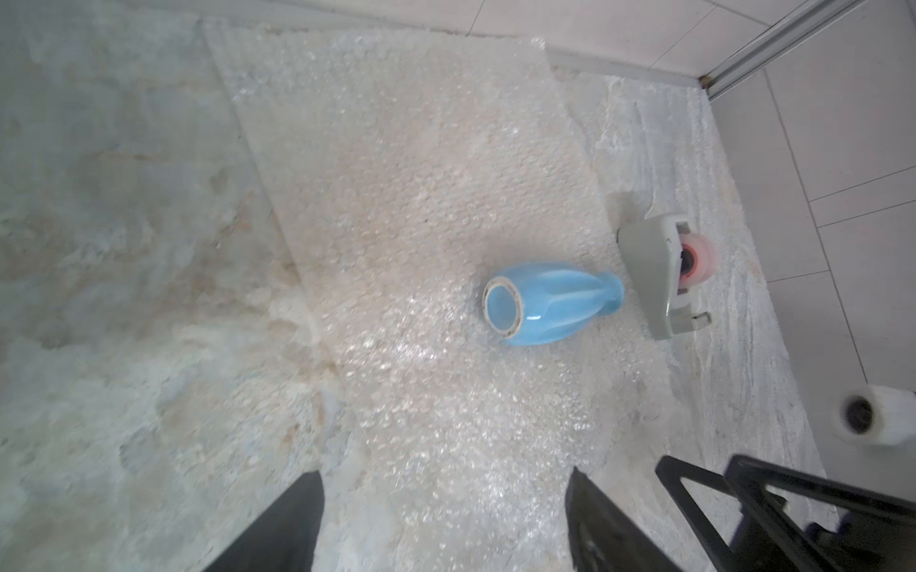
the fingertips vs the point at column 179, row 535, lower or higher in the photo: higher
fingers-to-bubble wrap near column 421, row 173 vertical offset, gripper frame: up: 5.3 cm
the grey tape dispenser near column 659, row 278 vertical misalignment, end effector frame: down: 4.0 cm
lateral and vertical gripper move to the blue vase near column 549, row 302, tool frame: right: 7.2 cm / down: 2.1 cm
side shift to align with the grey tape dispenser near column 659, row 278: right: 20.4 cm
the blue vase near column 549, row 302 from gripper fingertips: 15.8 cm
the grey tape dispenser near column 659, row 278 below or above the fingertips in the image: above
